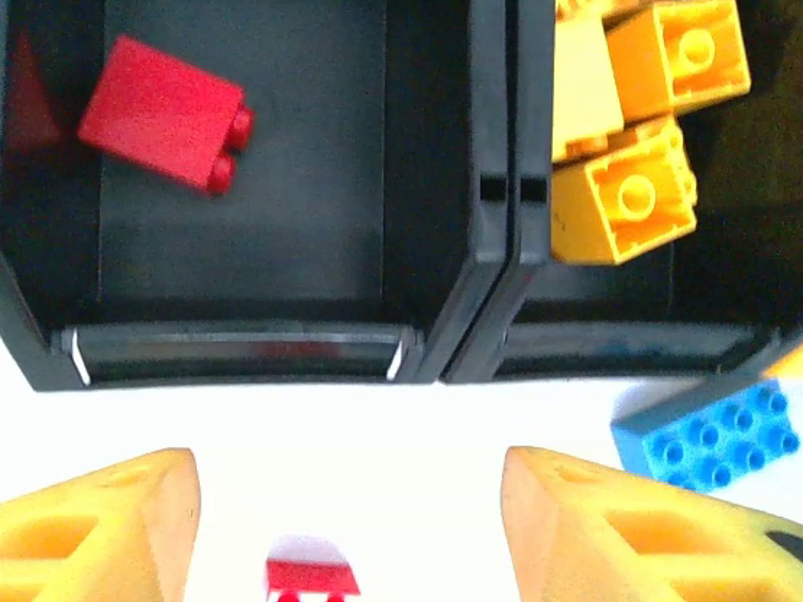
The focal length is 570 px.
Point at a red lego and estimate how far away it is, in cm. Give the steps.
Position in the image: (165, 116)
Opposite edges: (97, 86), (243, 148)
Size in pixels = √((243 - 97)² + (148 - 86)²) = 159 px
Physical size ≈ 4.6 cm
Depth = focal length · physical size / size in pixels = 570 · 4.6 / 159 = 16.5 cm
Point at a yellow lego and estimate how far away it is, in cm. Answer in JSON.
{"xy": [679, 60], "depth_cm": 18.8}
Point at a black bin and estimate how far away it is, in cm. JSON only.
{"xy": [347, 261], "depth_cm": 20.7}
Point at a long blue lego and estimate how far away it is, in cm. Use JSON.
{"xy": [718, 431], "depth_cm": 21.1}
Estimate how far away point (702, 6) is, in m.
0.19
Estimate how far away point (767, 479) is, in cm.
24.1
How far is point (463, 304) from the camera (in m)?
0.15
